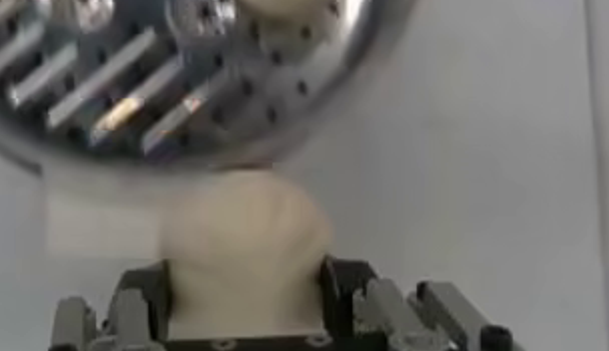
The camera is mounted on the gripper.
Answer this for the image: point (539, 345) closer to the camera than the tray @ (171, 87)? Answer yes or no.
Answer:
no
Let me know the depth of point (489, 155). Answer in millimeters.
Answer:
It's roughly 589 millimeters from the lens.
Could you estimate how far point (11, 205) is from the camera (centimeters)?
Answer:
The depth is 48.1 centimeters.
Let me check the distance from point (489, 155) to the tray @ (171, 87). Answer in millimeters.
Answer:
Approximately 318 millimeters.
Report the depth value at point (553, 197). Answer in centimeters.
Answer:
Approximately 59.7 centimeters.
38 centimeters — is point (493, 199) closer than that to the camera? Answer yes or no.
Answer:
no
